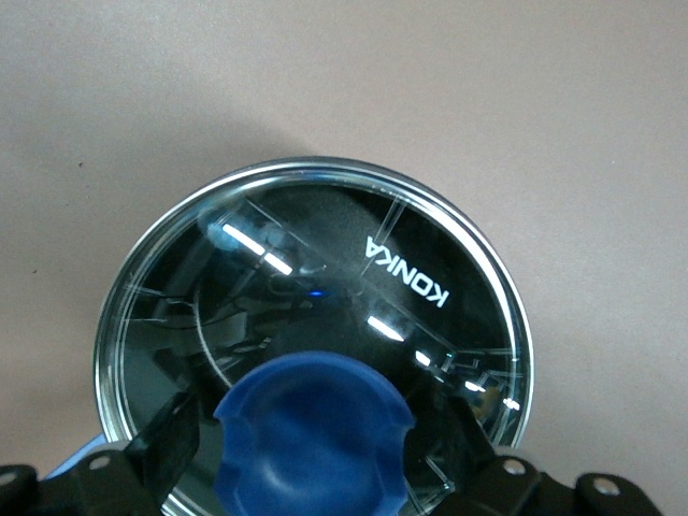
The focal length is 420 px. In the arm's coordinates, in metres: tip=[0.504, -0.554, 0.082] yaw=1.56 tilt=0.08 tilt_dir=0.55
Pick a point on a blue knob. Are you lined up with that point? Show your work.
Blue knob: pixel (312, 430)
Going straight down, the gripper lands at: (321, 420)
Error right in the image ≈ -0.002 m
Error up in the image ≈ 0.016 m (measured parallel to the ground, though from here the point appears below the landing spot)
Image right, in the arm's axes = (cos(yaw), sin(yaw)) = (cos(1.56), sin(1.56)) = (0.011, 1.000)
Image up, in the arm's axes = (-sin(yaw), cos(yaw)) = (-1.000, 0.011)
Move = error right × image right + error up × image up = -0.002 × (0.011, 1.000) + 0.016 × (-1.000, 0.011) = (-0.016, -0.002) m
Target = tip + move = (0.504, -0.554) + (-0.016, -0.002) = (0.488, -0.556) m
Distance to move = √((-0.016)² + (-0.002)²) = 0.016 m
Lined up (within 0.02 m)? 0.016 < 0.02, so yes
